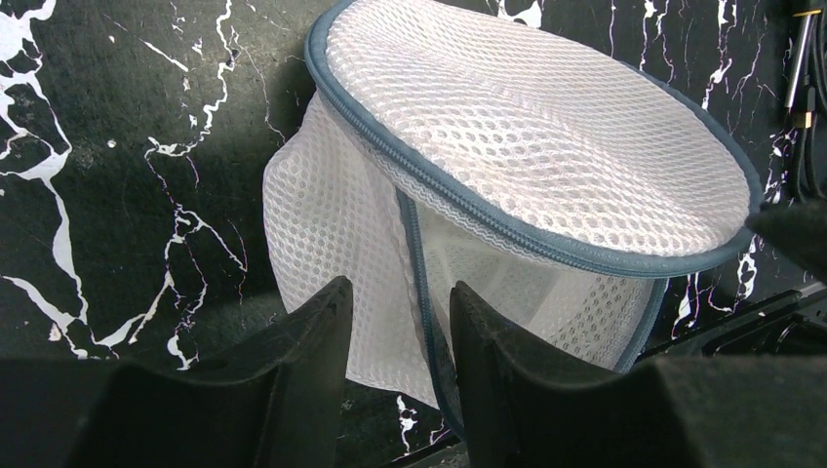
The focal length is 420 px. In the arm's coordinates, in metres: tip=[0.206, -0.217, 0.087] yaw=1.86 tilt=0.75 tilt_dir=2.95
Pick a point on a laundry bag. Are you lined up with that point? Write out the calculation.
Laundry bag: pixel (494, 163)
Spot straight below the gripper: (398, 287)
Gap right in the picture ≈ 0.008 m
Gap up in the picture ≈ 0.046 m
Picture right, in the arm's axes = (cos(yaw), sin(yaw)) = (cos(1.86), sin(1.86)) = (-0.285, 0.958)
Picture up, in the arm's axes = (-sin(yaw), cos(yaw)) = (-0.958, -0.285)
Move = gap right × picture right + gap up × picture up = 0.008 × (-0.285, 0.958) + 0.046 × (-0.958, -0.285) = (-0.046, -0.005) m
New position = tip + move = (0.206, -0.217) + (-0.046, -0.005) = (0.160, -0.222) m
Length of the move = √((-0.046)² + (-0.005)²) = 0.046 m
Lined up (within 0.02 m)? 0.046 ≥ 0.02, so no
